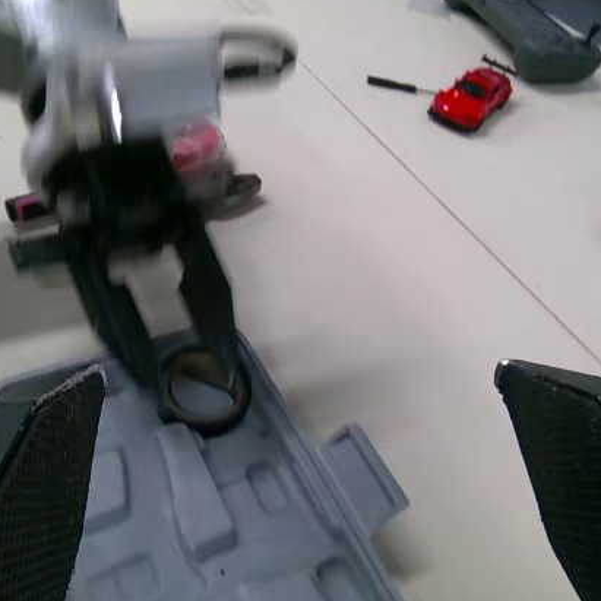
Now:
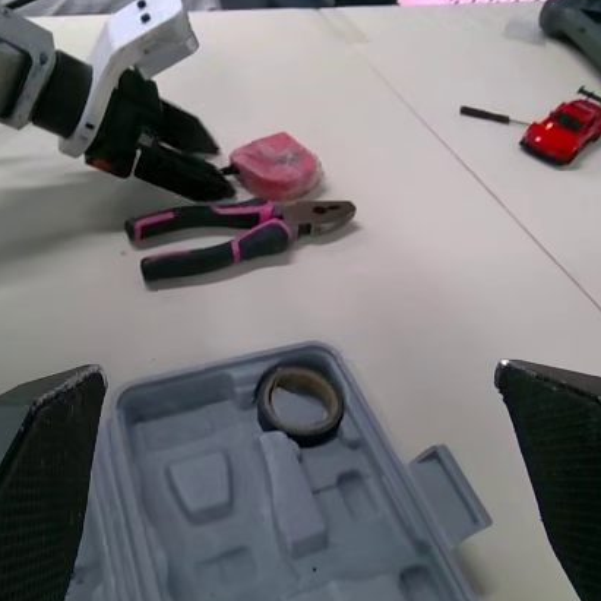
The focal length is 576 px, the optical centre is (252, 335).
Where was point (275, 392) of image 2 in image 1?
[175, 380]
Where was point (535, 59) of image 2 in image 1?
[439, 30]
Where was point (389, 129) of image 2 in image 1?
[295, 99]
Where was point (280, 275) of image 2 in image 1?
hidden
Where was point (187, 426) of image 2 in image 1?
hidden
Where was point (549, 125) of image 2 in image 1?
[455, 93]
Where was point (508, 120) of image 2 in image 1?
[415, 89]
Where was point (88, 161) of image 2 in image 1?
moved
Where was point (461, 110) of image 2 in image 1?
[368, 79]
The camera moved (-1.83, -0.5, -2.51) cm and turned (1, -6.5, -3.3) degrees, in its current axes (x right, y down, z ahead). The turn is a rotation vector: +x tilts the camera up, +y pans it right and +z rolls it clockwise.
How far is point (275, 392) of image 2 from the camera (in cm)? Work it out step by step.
Same point in image 1: (175, 380)
Lens distortion: small
Without the rotation = (175, 380) rotated by (-1, 6.5, 3.3) degrees = (238, 387)
Parallax in x = 238 - 275 = -37 px
Pixels from centre = 238 - 252 = -14 px
Depth = (focal length * move right - pixels from centre * move ahead) / parallax = (576 * (-1.83) - (-14) * (-2.51)) / (-37) = (-1054.08 - 35.14) / (-37) = -1089.22 / (-37) = 29.4 cm
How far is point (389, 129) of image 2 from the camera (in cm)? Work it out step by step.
Same point in image 1: (295, 99)
Lens distortion: small
Without the rotation = (295, 99) rotated by (-1, 6.5, 3.3) degrees = (374, 112)
Parallax in y = 112 - 129 = -17 px
Pixels from centre = 112 - 335 = -223 px
Depth = (focal length * move down - pixels from centre * move ahead) / parallax = (576 * (-0.5) - (-223) * (-2.51)) / (-17) = (-288 - 559.73) / (-17) = -847.73 / (-17) = 49.9 cm
